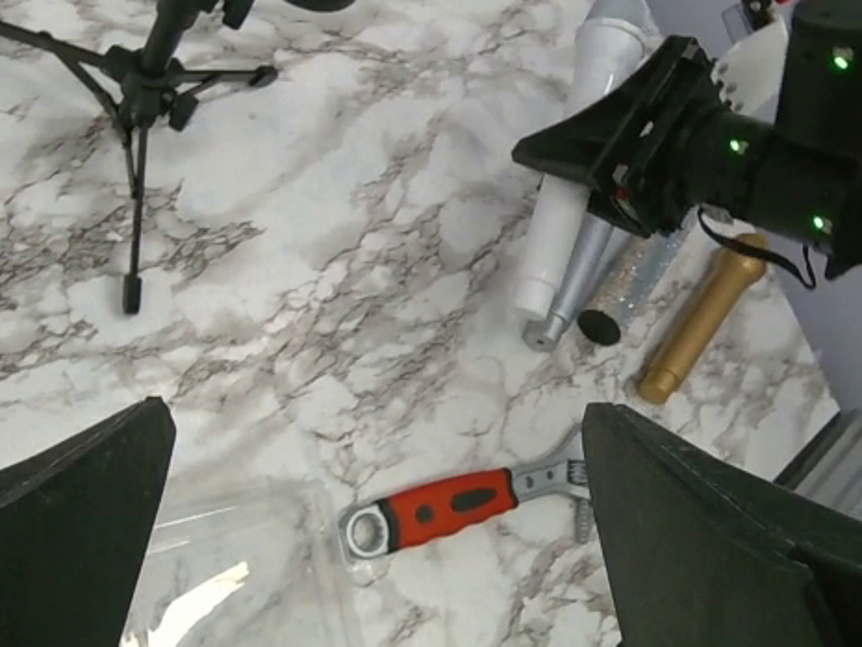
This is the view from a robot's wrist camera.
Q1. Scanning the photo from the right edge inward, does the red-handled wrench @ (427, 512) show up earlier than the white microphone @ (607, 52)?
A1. no

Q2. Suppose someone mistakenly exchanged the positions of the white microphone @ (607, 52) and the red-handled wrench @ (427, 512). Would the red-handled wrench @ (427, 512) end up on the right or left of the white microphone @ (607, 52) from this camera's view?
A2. right

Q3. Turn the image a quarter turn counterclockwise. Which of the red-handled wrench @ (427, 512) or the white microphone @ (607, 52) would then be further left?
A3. the white microphone

